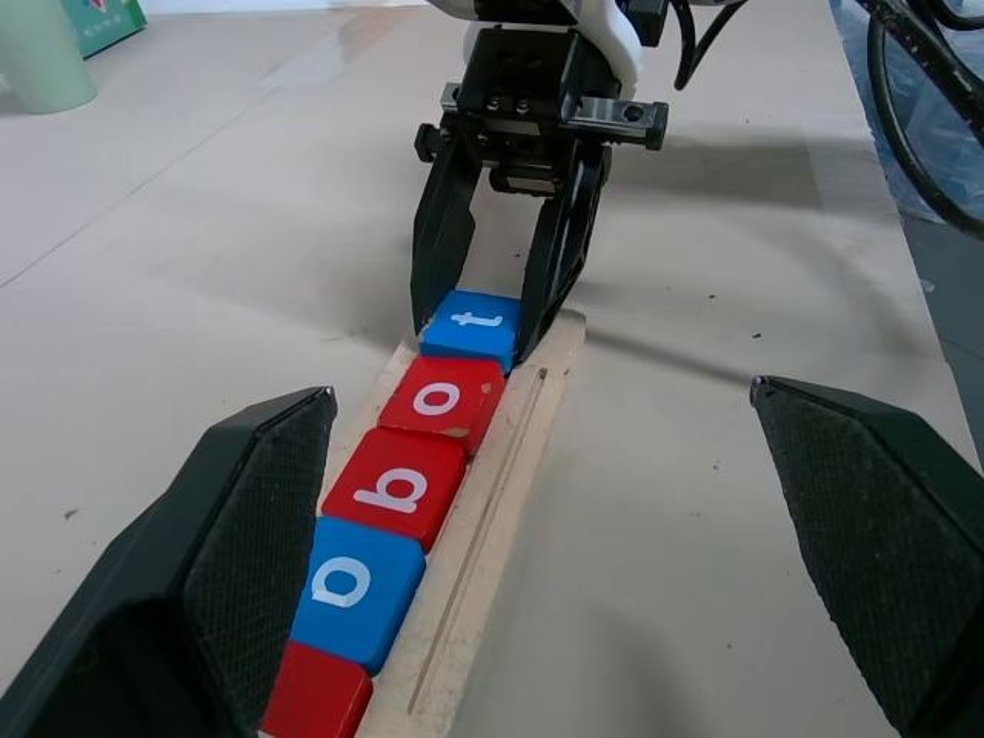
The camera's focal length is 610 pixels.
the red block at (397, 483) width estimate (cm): 3.2
